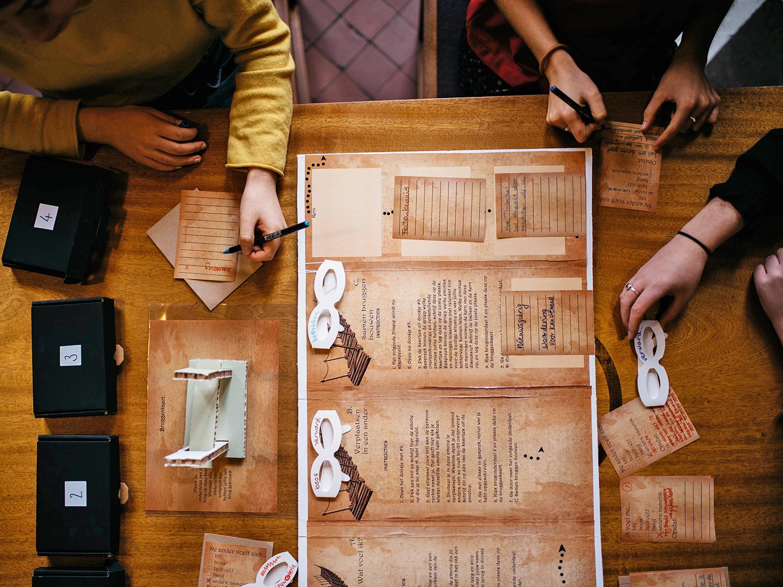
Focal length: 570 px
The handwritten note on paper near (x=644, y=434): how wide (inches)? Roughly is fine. 4 in
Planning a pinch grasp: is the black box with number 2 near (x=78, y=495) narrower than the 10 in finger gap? yes
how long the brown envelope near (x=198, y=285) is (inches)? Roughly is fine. 6 in
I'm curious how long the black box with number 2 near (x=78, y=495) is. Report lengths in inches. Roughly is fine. 7 in
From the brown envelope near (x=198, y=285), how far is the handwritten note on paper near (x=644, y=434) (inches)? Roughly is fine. 27 in
